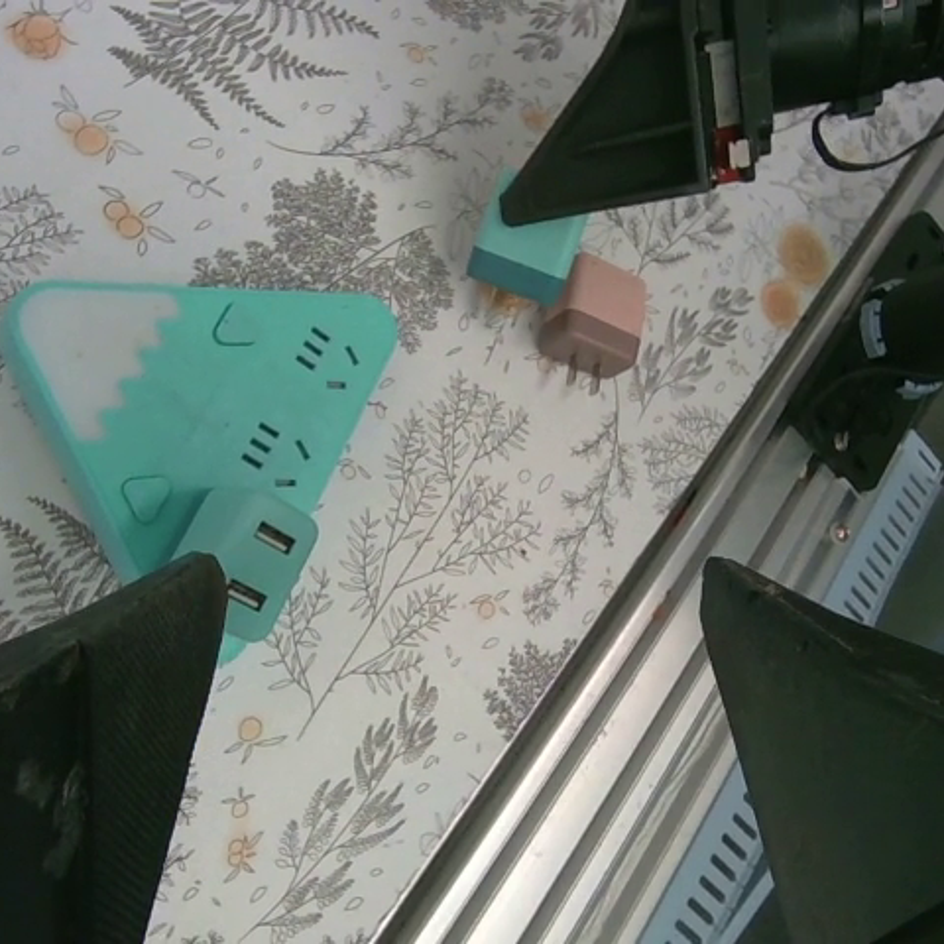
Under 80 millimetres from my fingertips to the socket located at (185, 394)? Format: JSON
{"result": false}

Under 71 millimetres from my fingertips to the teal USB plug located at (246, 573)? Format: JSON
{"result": false}

